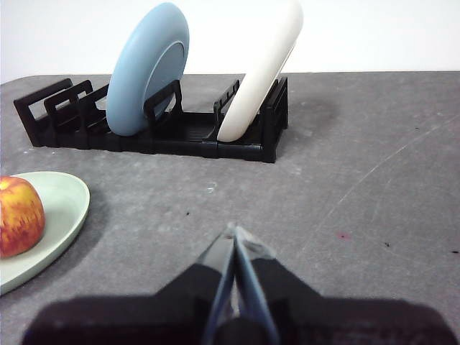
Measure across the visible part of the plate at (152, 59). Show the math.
Actual span ≈ 17.5 cm
Edges: (109, 126), (183, 15)
Apparent span = √((183 - 109)² + (126 - 15)²) = 133 px
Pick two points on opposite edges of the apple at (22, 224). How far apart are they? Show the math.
Actual span ≈ 6.9 cm
Edges: (22, 178), (22, 251)
Apparent span = 251 - 178 = 73 px
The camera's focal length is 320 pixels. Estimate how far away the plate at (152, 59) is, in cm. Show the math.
Distance from the camera = focal length × actual span / apparent span = 320 × 17.5 / 133 = 42.1 cm
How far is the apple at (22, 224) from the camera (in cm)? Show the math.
Distance from the camera = focal length × actual span / apparent span = 320 × 6.9 / 73 = 30.2 cm
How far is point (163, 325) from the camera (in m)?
0.05
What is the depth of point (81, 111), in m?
0.48
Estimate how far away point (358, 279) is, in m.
0.26
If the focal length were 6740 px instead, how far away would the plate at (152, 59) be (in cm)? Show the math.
Distance from the camera = focal length × actual span / apparent span = 6740 × 17.5 / 133 = 886.8 cm
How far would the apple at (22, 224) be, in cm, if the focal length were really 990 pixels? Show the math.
Distance from the camera = focal length × actual span / apparent span = 990 × 6.9 / 73 = 93.6 cm
